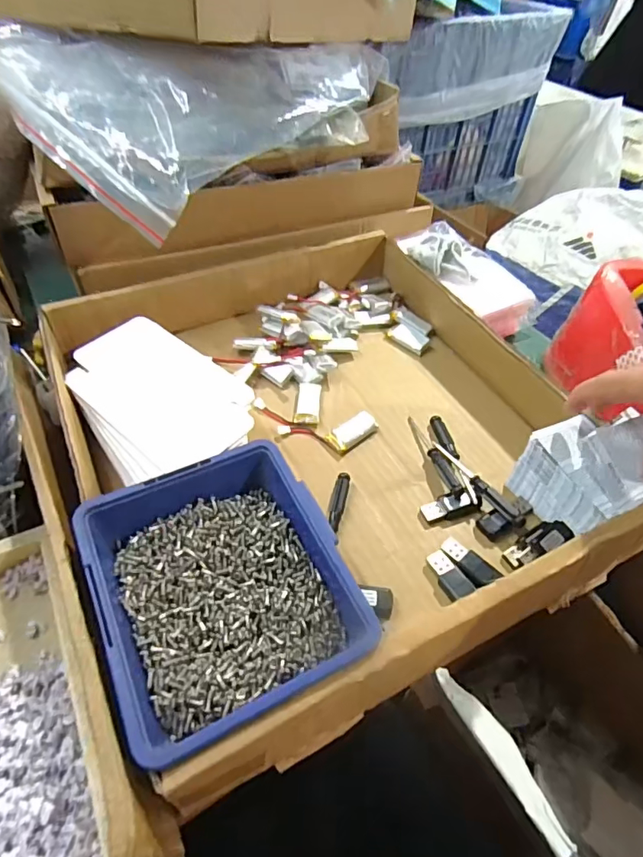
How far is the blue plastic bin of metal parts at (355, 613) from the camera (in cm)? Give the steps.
Edges: (126, 742), (377, 617)
Real span across the line of sight: about 15.7 cm
Span in the image = sqrt((377 - 126)^2 + (742 - 617)^2) = 280 px
Focal length: about 500 px
Depth = focal length * real span / span in the image = 500 * 15.7 / 280 = 28.0 cm
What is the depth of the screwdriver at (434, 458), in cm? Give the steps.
Edges: (410, 415), (456, 492)
Real span across the line of sight: about 6.8 cm
Span in the image = sqrt((456 - 410)^2 + (492 - 415)^2) = 90 px
Depth = focal length * real span / span in the image = 500 * 6.8 / 90 = 37.8 cm
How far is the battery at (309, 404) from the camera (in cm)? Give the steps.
Edges: (310, 382), (306, 425)
Real span across the line of sight: about 3.6 cm
Span in the image = sqrt((310 - 306)^2 + (425 - 382)^2) = 43 px
Depth = focal length * real span / span in the image = 500 * 3.6 / 43 = 41.9 cm
